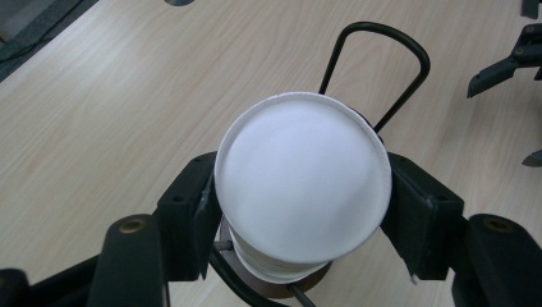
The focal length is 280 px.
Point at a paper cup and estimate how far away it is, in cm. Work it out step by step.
Pixel: (303, 169)
Edges: (257, 105), (341, 256)
Size in the image = √((341 − 257)² + (256 − 105)²) = 173 px
Actual size ≈ 5.0 cm
Distance from the camera = focal length × actual size / size in the image = 280 × 5.0 / 173 = 8.1 cm
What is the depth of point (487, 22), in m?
0.37
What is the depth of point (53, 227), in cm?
26.0
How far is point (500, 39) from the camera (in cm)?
35.8
